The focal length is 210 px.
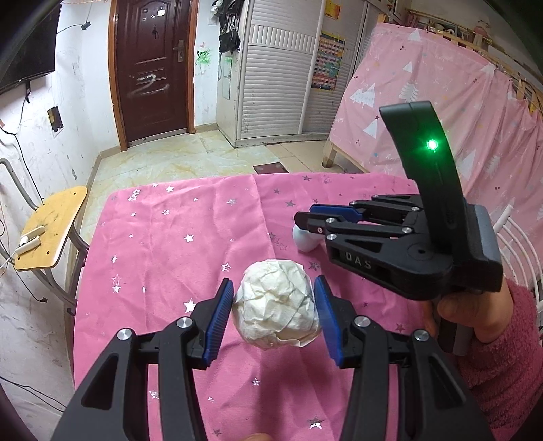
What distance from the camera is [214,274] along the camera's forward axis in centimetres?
19.2

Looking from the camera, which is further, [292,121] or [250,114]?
[292,121]

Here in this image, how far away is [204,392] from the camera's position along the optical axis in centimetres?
11.8

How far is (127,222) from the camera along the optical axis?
0.215 metres

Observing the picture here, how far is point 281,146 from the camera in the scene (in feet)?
6.792

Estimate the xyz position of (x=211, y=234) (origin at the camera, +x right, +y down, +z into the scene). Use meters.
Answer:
(-0.068, 0.003, 0.224)

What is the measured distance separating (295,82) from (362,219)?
204.9cm

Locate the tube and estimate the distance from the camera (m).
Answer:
(304,239), 0.212 m

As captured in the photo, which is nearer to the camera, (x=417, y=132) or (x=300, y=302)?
(x=417, y=132)

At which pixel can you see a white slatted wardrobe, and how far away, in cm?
[278,68], 146.1 cm

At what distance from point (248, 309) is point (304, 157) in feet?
6.653

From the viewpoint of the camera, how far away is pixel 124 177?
1.464 metres

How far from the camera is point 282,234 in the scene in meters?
0.237

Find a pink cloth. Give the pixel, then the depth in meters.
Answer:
(176,237), 0.214 meters

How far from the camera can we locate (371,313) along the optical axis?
0.181m

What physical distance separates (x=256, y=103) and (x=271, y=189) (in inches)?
69.90

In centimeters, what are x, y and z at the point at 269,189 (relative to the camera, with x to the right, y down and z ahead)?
(-0.4, -5.9, 28.8)

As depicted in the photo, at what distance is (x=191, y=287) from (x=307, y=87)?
220.9 cm

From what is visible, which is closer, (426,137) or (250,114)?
(426,137)

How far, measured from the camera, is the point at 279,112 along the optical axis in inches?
72.46

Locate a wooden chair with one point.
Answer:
(51, 231)
